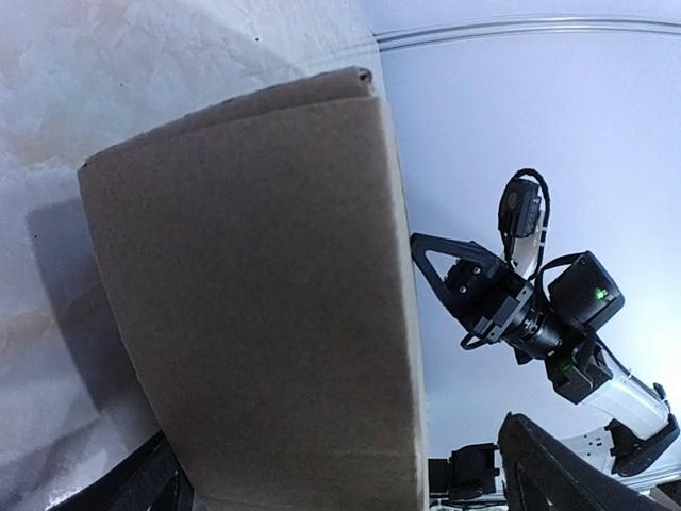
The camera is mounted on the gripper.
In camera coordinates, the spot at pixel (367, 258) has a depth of 0.057 m.
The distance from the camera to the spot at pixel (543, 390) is 0.676 m.
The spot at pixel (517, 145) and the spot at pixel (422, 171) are 0.191 m apart.
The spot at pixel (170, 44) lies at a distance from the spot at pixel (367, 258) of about 0.149 m.
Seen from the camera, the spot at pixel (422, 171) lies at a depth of 0.695 m.
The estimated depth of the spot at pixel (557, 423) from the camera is 0.672 m.
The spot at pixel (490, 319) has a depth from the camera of 0.300 m.
